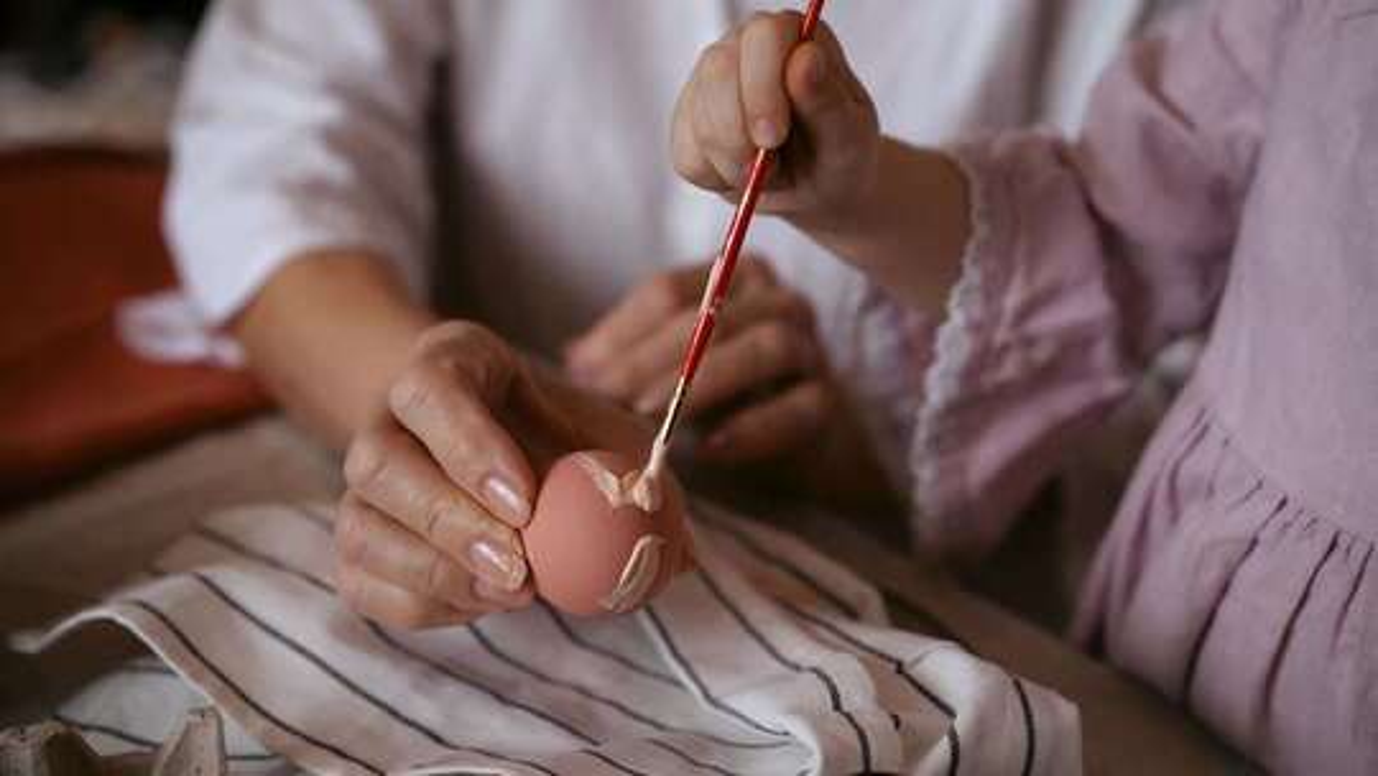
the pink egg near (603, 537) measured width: 44 millimeters.
